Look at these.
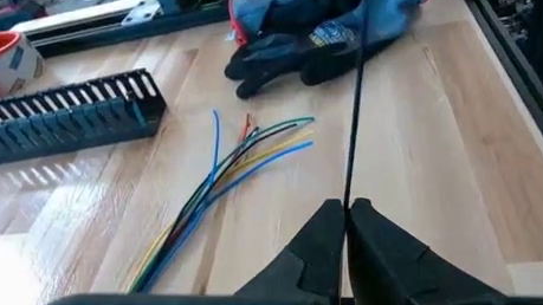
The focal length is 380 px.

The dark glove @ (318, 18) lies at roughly 0.41 meters from the camera.
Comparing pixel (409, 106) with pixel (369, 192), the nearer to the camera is pixel (369, 192).
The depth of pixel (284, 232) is 0.26 meters.
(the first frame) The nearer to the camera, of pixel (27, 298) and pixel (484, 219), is pixel (484, 219).
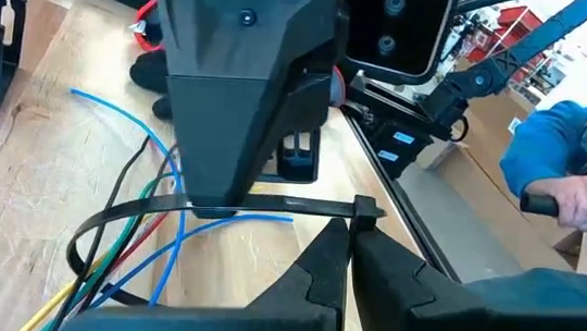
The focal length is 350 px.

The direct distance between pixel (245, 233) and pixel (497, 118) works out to 2.73 meters.
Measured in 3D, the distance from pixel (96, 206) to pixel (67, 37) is 0.18 meters.
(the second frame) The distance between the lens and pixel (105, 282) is 0.17 meters.
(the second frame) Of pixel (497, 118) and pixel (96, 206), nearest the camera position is pixel (96, 206).
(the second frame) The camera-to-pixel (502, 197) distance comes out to 2.33 meters.
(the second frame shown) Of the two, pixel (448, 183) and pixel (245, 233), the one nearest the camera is pixel (245, 233).
